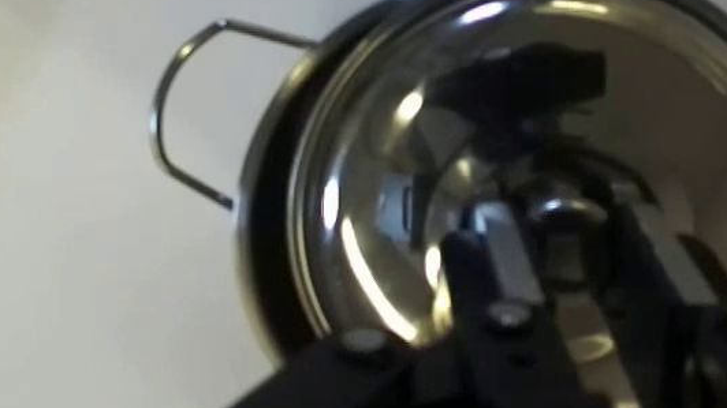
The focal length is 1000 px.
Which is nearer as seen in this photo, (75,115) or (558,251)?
(558,251)

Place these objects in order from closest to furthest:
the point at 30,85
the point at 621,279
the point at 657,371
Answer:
the point at 657,371, the point at 621,279, the point at 30,85

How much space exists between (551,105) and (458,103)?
1.6cm

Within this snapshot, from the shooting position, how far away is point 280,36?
0.780 ft

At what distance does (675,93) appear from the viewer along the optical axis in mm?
173

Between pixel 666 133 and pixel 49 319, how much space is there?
0.537 feet

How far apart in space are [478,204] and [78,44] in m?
0.120

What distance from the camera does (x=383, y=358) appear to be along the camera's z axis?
12.1 centimetres

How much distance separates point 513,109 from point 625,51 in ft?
0.071

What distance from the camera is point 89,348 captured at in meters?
0.261

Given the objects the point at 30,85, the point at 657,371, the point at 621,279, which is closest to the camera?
the point at 657,371

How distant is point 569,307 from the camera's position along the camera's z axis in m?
0.167

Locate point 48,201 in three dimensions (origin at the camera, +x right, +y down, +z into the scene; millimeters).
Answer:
(-78, -1, 251)

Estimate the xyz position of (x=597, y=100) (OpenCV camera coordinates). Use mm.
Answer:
(41, -18, 172)

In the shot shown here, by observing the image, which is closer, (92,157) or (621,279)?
(621,279)

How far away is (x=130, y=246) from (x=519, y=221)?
0.124 meters

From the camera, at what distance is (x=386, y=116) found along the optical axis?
0.173 metres

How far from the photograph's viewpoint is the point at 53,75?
24.3cm

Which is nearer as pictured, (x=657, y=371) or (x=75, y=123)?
(x=657, y=371)

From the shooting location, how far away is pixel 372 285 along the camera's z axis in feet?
0.587

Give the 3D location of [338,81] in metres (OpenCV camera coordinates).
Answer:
(-0.004, -0.021, 0.172)

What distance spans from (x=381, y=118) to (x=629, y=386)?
0.205 ft

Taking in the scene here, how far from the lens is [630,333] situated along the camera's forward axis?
161mm
